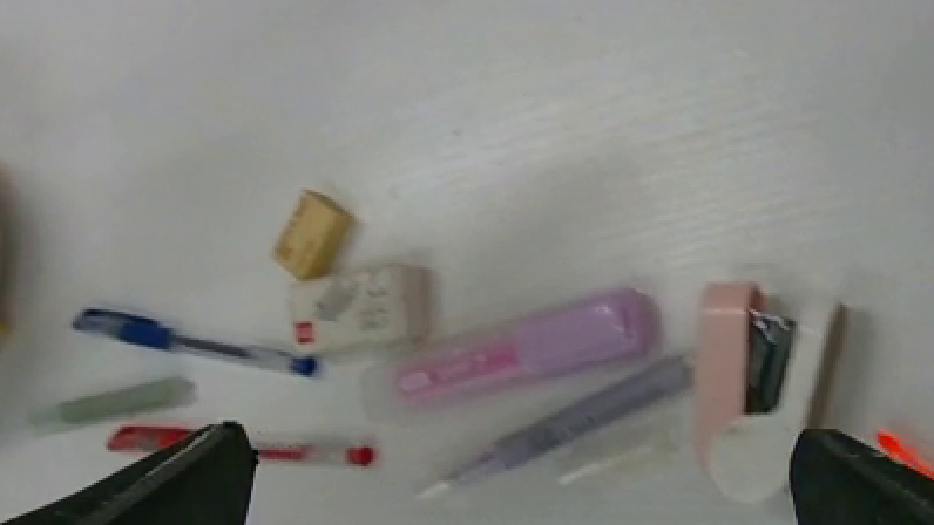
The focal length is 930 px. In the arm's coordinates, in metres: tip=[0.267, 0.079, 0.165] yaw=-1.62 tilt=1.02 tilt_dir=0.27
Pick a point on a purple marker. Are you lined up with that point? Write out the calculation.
Purple marker: pixel (608, 326)
Going straight down, the gripper lands at: (744, 423)
Gap right in the picture ≈ -0.047 m
Gap up in the picture ≈ 0.032 m
Picture right, in the arm's axes = (cos(yaw), sin(yaw)) = (cos(-1.62), sin(-1.62)) = (-0.049, -0.999)
Picture up, in the arm's axes = (-sin(yaw), cos(yaw)) = (0.999, -0.049)
Move = gap right × picture right + gap up × picture up = -0.047 × (-0.049, -0.999) + 0.032 × (0.999, -0.049) = (0.034, 0.045) m
Target = tip + move = (0.267, 0.079) + (0.034, 0.045) = (0.301, 0.124) m
Distance to move = √(0.034² + 0.045²) = 0.056 m
Lined up (within 0.02 m)? 0.056 ≥ 0.02, so no
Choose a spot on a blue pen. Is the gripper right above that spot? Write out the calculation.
Blue pen: pixel (109, 322)
Going straight down, the gripper lands at: (744, 423)
Gap right in the picture ≈ -0.304 m
Gap up in the picture ≈ 0.046 m
Picture right, in the arm's axes = (cos(yaw), sin(yaw)) = (cos(-1.62), sin(-1.62)) = (-0.049, -0.999)
Picture up, in the arm's axes = (-sin(yaw), cos(yaw)) = (0.999, -0.049)
Move = gap right × picture right + gap up × picture up = -0.304 × (-0.049, -0.999) + 0.046 × (0.999, -0.049) = (0.061, 0.301) m
Target = tip + move = (0.267, 0.079) + (0.061, 0.301) = (0.328, 0.380) m
Distance to move = √(0.061² + 0.301²) = 0.307 m
Lined up (within 0.02 m)? 0.307 ≥ 0.02, so no
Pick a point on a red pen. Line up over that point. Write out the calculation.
Red pen: pixel (317, 451)
Going straight down, the gripper lands at: (744, 423)
Gap right in the picture ≈ -0.182 m
Gap up in the picture ≈ -0.012 m
Picture right, in the arm's axes = (cos(yaw), sin(yaw)) = (cos(-1.62), sin(-1.62)) = (-0.049, -0.999)
Picture up, in the arm's axes = (-sin(yaw), cos(yaw)) = (0.999, -0.049)
Move = gap right × picture right + gap up × picture up = -0.182 × (-0.049, -0.999) + (-0.012) × (0.999, -0.049) = (-0.003, 0.182) m
Target = tip + move = (0.267, 0.079) + (-0.003, 0.182) = (0.264, 0.261) m
Distance to move = √((-0.003)² + 0.182²) = 0.182 m
Lined up before the move (within 0.02 m)? 0.182 ≥ 0.02, so no
